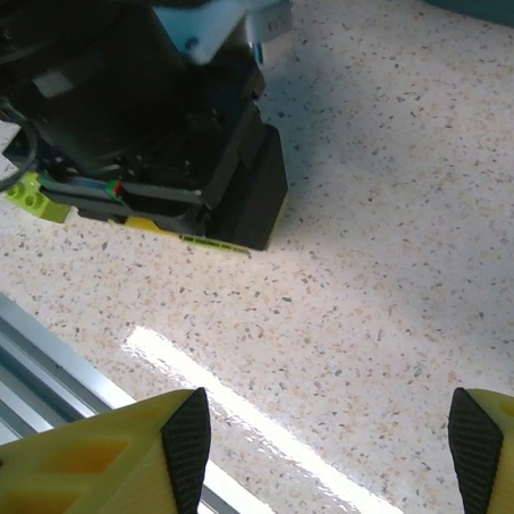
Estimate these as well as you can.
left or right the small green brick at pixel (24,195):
Left
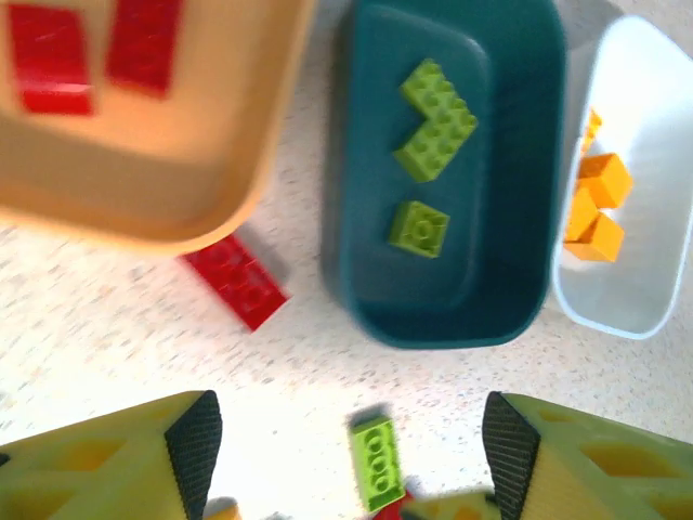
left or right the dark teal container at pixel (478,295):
Right
